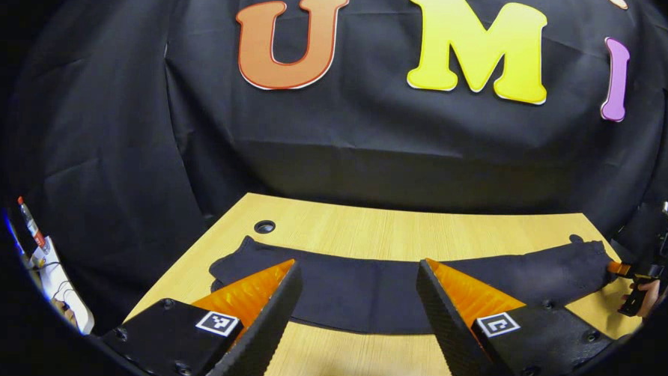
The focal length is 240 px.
- Of the two, pixel x=264, y=96 and pixel x=313, y=292, which is closest to the camera?
= pixel x=313, y=292
- More than 40 centimetres between the camera and pixel x=323, y=201?
= Yes
- Work out how far pixel x=264, y=96 is from pixel x=313, y=292. Give it in cm. Roughly is fine. Leave out the unit.
= 52
- Between pixel x=317, y=46 and pixel x=323, y=201, how far is it, in cm? Roughly is fine. Leave out the unit.
= 46
- Which lies at a shorter distance from the camera: pixel x=317, y=46 or pixel x=316, y=290?
= pixel x=316, y=290
- Pixel x=433, y=168 is it farther from camera than pixel x=311, y=301?
= Yes
